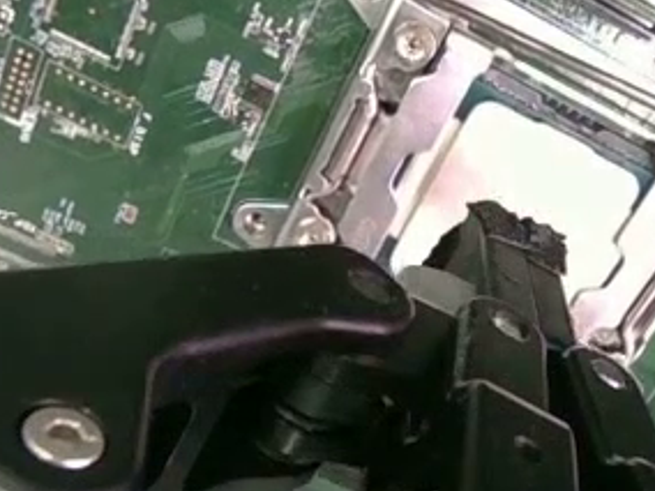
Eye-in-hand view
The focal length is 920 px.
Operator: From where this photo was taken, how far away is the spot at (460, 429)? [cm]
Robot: 9.0 cm
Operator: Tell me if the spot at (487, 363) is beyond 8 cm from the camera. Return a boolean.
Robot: true
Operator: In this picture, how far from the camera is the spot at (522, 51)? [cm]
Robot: 17.6 cm
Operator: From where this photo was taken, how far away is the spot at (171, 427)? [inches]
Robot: 3.7 in
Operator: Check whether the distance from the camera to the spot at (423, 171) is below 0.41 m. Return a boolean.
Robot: true
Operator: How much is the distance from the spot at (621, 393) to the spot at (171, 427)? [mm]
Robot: 61 mm
